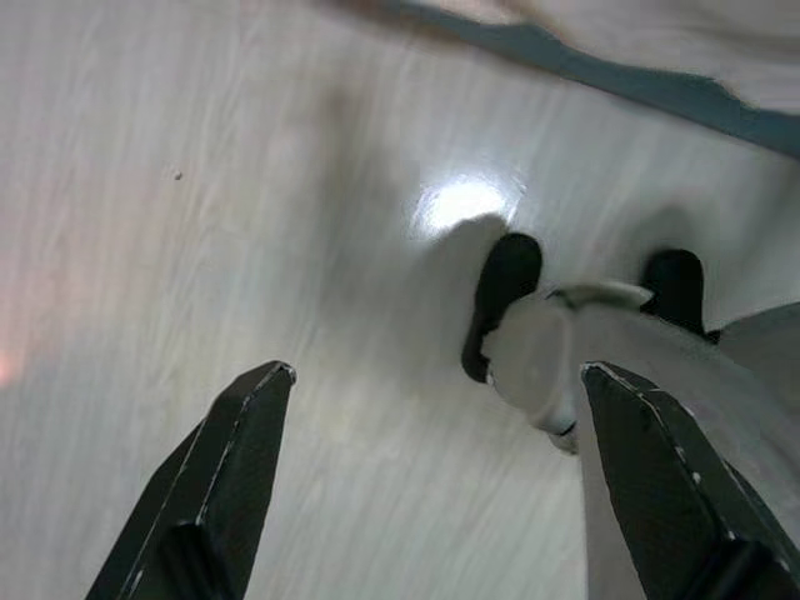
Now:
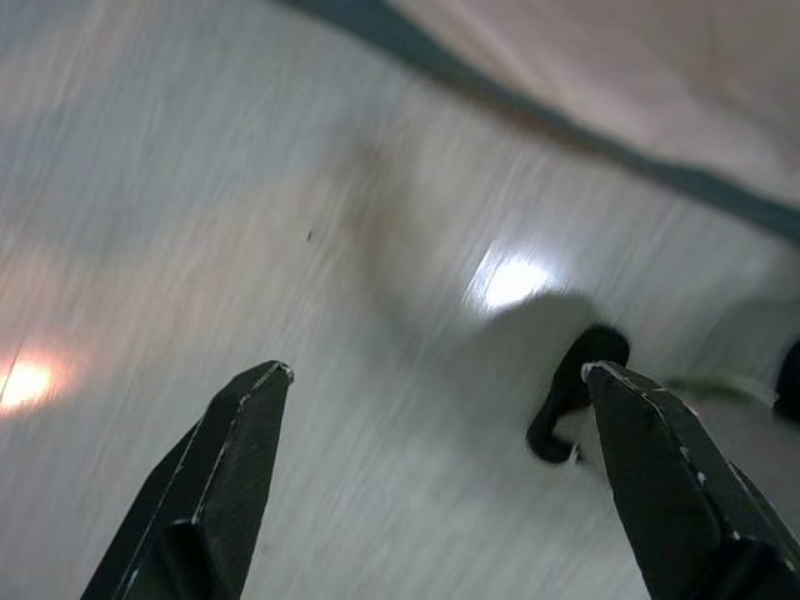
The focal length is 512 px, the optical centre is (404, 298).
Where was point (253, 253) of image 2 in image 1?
[123, 205]
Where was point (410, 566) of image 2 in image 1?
[346, 498]
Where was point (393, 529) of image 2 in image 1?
[322, 465]
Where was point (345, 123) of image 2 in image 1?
[195, 45]
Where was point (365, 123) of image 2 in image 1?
[217, 42]
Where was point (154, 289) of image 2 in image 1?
[25, 260]
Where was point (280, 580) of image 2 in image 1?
hidden
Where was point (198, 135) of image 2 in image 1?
[35, 82]
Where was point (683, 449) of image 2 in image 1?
on the gripper
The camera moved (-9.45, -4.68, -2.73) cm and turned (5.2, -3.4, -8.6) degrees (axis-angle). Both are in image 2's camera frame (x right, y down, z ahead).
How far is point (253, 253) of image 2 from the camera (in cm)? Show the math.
Match in image 1: (123, 205)
Lens distortion: small
With the camera's turn undone = (123, 205) rotated by (-5.2, 3.4, 8.6) degrees = (178, 217)
Parallax in x = 178 - 253 = -75 px
Pixels from centre = 178 - 404 = -226 px
Depth = (focal length · move right - pixels from centre · move ahead) / parallax = (512 · (-9.45) - (-226) · (-2.73)) / (-75) = (-4838.4 - 616.98) / (-75) = -5455.38 / (-75) = 72.7 cm
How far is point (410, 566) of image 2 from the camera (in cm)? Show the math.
Match in image 1: (346, 498)
Lens distortion: small
With the camera's turn undone = (346, 498) rotated by (-5.2, 3.4, 8.6) degrees = (341, 543)
Parallax in x = 341 - 410 = -69 px
Pixels from centre = 341 - 404 = -63 px
Depth = (focal length · move right - pixels from centre · move ahead) / parallax = (512 · (-9.45) - (-63) · (-2.73)) / (-69) = (-4838.4 - 171.99) / (-69) = -5010.39 / (-69) = 72.6 cm
